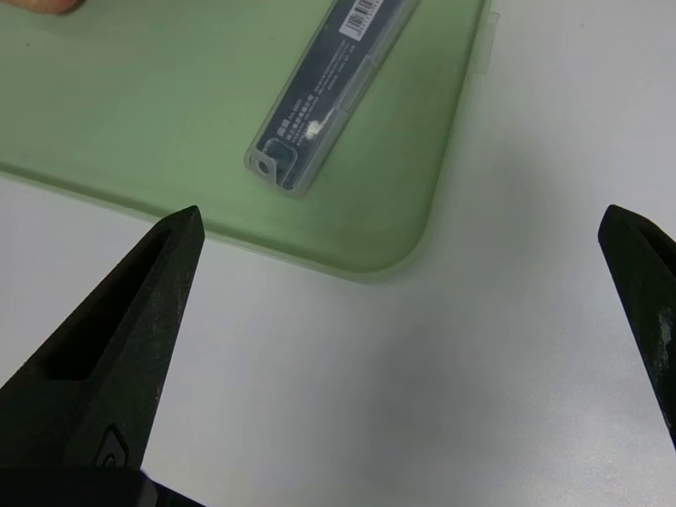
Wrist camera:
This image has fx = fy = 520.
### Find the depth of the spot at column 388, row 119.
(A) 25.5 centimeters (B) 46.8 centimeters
(A)

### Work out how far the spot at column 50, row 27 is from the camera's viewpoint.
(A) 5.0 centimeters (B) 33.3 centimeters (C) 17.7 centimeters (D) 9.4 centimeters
(B)

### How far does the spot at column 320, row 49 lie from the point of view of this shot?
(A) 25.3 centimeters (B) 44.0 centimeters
(A)

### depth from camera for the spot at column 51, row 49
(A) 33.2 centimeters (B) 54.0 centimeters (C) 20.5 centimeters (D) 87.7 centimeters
(A)

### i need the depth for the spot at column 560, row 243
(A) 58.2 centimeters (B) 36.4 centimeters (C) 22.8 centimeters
(C)

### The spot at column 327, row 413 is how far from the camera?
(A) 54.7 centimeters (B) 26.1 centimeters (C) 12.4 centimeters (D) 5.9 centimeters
(B)

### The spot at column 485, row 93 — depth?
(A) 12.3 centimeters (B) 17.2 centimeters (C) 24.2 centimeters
(C)

